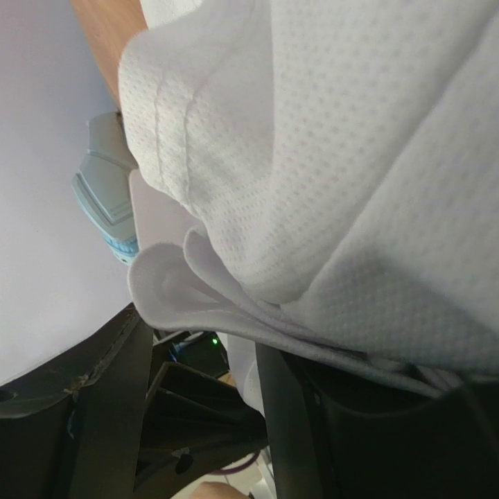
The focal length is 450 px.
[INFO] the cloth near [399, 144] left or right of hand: Right.
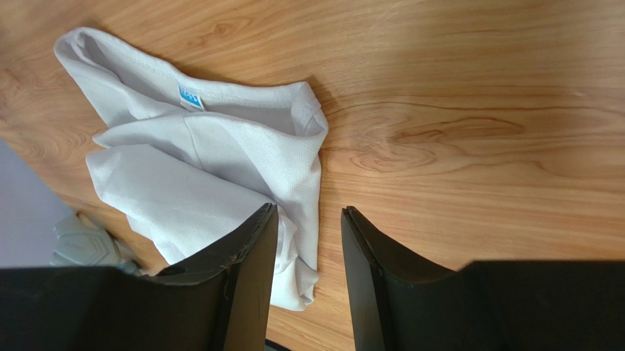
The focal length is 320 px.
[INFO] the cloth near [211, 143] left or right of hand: Left.
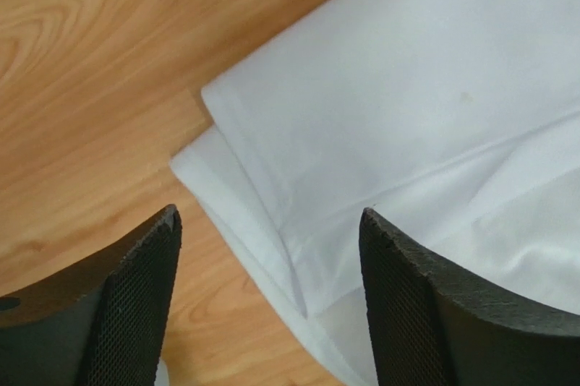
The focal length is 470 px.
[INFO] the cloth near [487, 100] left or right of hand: Right.
